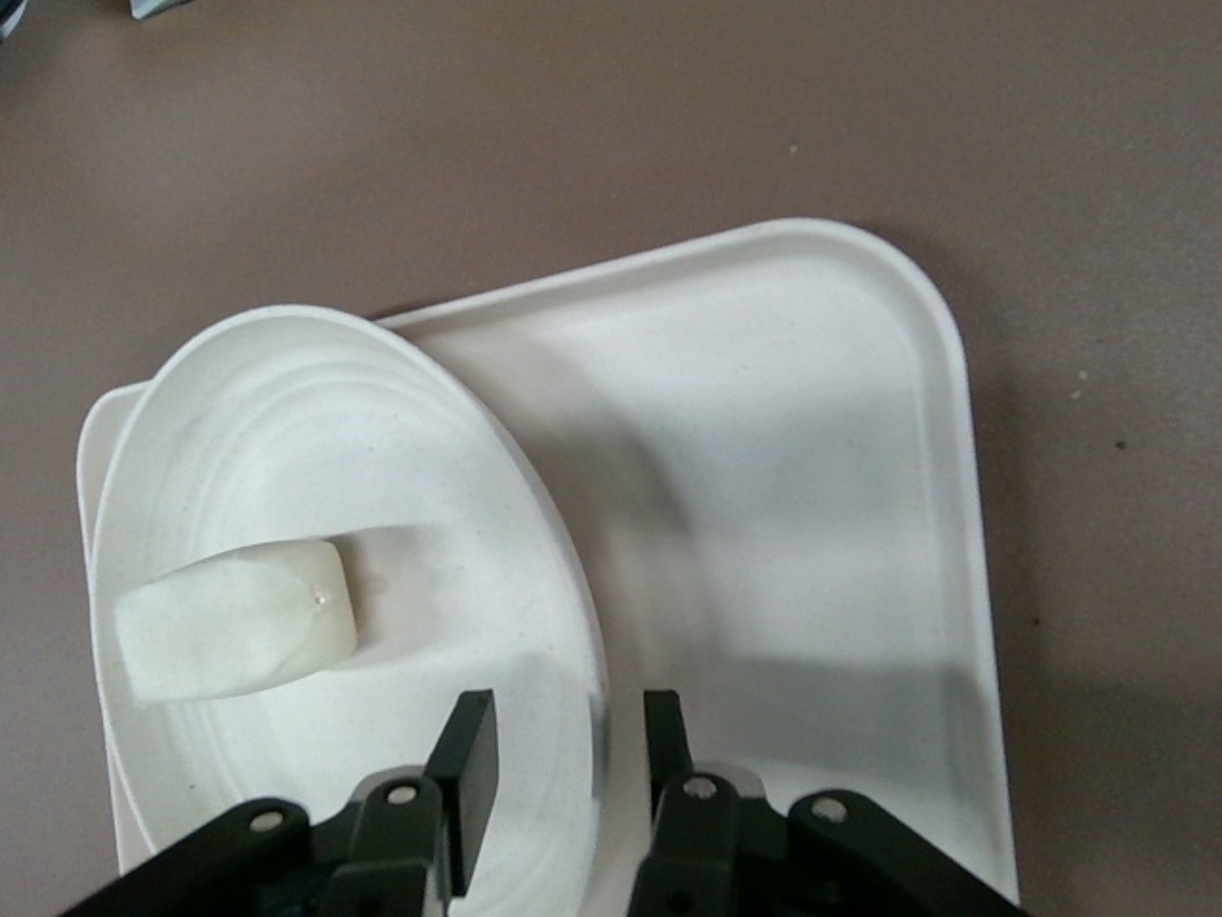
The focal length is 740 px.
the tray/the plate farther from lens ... The plate.
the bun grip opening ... 35 millimetres.
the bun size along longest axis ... 60 millimetres.
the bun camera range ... 180 millimetres.
